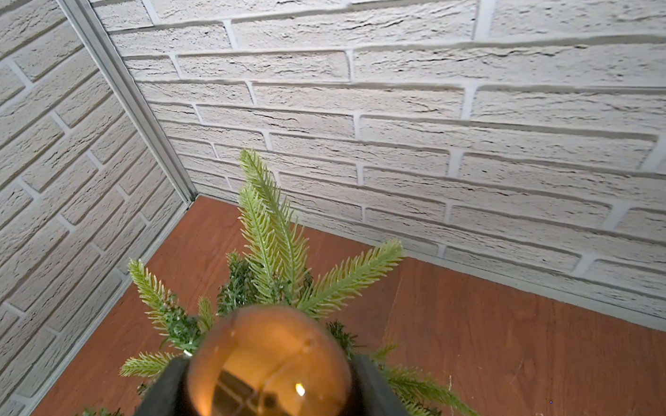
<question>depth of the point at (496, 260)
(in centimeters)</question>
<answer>The camera is 56.2 centimeters from the point at (496, 260).</answer>
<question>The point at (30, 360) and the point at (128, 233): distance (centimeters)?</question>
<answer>Close to 28.7 centimeters.</answer>
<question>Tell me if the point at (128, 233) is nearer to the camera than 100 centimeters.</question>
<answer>yes</answer>
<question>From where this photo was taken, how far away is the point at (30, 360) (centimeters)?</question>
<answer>It's about 52.7 centimeters away.</answer>
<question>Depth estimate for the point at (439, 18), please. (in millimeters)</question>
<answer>The point at (439, 18) sits about 344 millimeters away.</answer>
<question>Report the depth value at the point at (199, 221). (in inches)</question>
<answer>It's 28.0 inches away.</answer>
